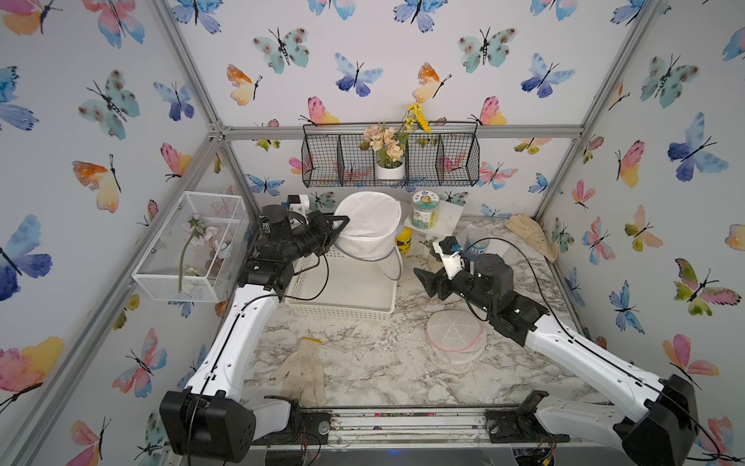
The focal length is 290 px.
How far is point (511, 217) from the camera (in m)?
1.237
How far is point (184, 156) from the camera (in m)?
0.849
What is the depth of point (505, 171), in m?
1.117
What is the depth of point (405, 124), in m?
0.851
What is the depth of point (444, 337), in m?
0.860
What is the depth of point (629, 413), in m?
0.428
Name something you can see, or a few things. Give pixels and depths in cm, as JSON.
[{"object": "white mesh laundry bag", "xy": [459, 337], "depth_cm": 84.7}, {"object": "artificial flower bouquet", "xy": [388, 144], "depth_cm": 82.5}, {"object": "aluminium base rail", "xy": [351, 428], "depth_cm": 76.1}, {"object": "white flower pot", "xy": [397, 173], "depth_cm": 92.9}, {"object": "pink artificial flower stem", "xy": [194, 230], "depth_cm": 75.8}]
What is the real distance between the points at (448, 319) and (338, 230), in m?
0.459
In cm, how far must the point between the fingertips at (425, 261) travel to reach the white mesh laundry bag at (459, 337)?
27.4
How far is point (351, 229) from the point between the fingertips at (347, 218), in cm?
3.0
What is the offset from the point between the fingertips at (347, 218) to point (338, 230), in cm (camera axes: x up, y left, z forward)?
-3.1, 1.4, -4.6
